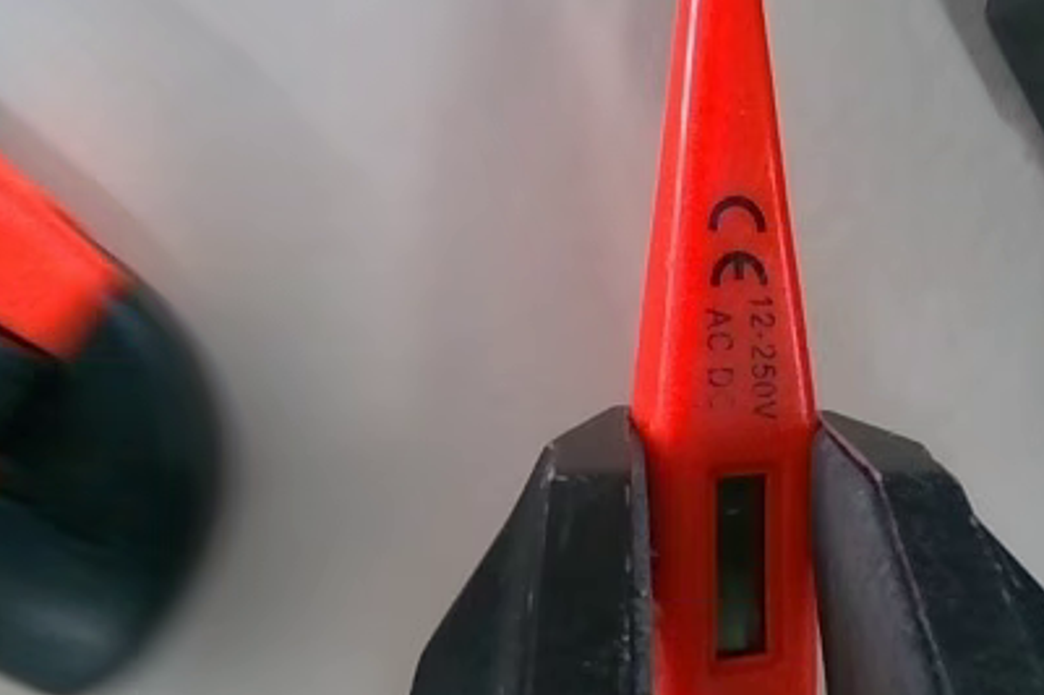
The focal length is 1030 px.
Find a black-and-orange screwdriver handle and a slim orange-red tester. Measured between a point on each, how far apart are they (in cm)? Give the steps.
Black-and-orange screwdriver handle: pixel (9, 416), depth ≈ 8.9 cm
Slim orange-red tester: pixel (724, 387), depth ≈ 9.0 cm
Difference in the image plane ≈ 6.2 cm
Depth difference = 9.0 - 8.9 = 0.1 cm
Total distance = √(difference in the image plane² + depth difference²) = √(6.2² + 0.1²) = 6.2 cm
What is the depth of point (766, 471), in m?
0.09
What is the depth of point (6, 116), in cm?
9.2
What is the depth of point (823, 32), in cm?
10.6
